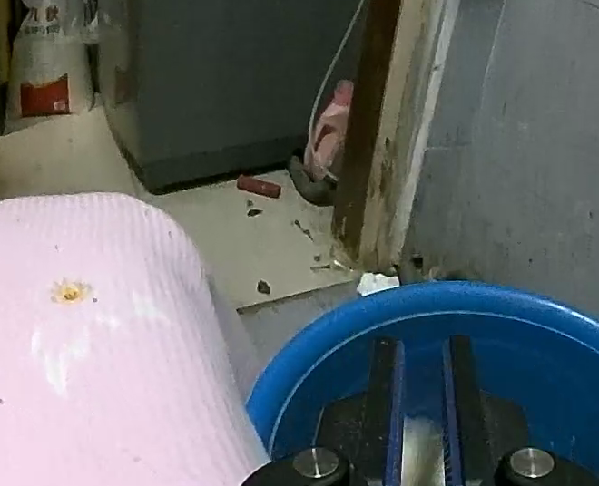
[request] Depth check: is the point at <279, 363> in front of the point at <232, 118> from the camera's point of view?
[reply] Yep
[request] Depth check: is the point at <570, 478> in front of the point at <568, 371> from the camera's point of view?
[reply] Yep
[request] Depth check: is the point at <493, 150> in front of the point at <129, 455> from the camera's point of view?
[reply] Nope
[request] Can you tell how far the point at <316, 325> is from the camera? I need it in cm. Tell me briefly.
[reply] 32.0 cm.
